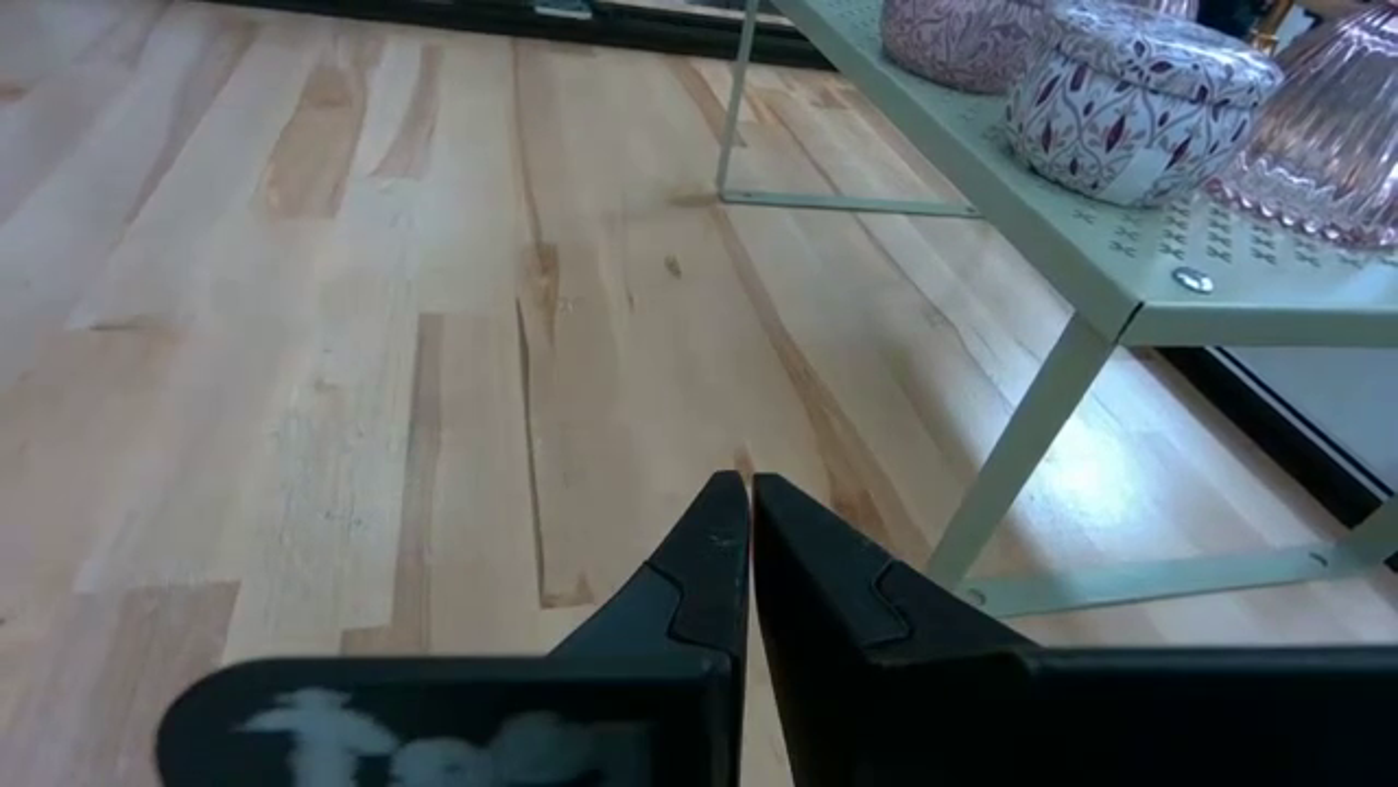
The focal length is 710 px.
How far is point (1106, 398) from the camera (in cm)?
36.8
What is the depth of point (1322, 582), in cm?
29.6
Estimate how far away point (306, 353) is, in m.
0.29
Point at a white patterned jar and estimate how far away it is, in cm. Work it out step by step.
Location: (1139, 97)
Opposite edges: (1037, 57), (1231, 154)
Apparent size = sqrt((1231 - 1037)^2 + (154 - 57)^2) = 217 px
Physical size: about 5.4 cm
Distance from the camera = focal length * physical size / apparent size = 710 * 5.4 / 217 = 17.7 cm
